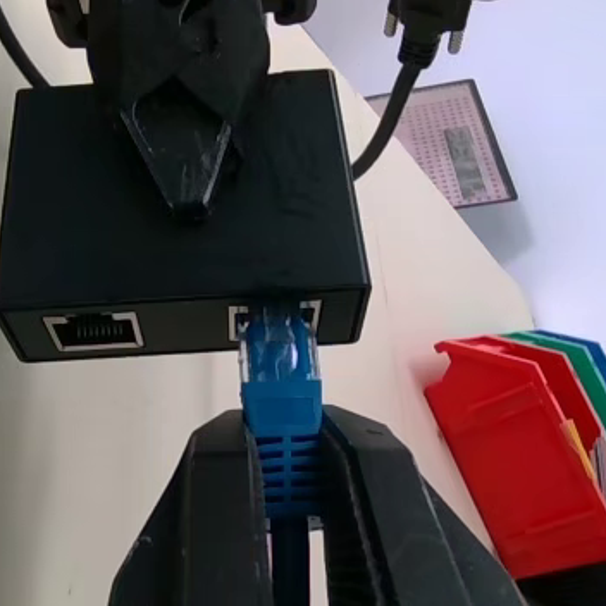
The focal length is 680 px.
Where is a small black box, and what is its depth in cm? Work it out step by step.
Position in the image: (102, 274)
Edges: (2, 226), (354, 205)
Apparent size = sqrt((354 - 2)^2 + (226 - 205)^2) = 353 px
Actual size: about 5.7 cm
Distance = focal length * actual size / apparent size = 680 * 5.7 / 353 = 11.0 cm
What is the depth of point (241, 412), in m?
0.100
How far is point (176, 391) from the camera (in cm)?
26.4
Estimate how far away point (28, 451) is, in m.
0.199
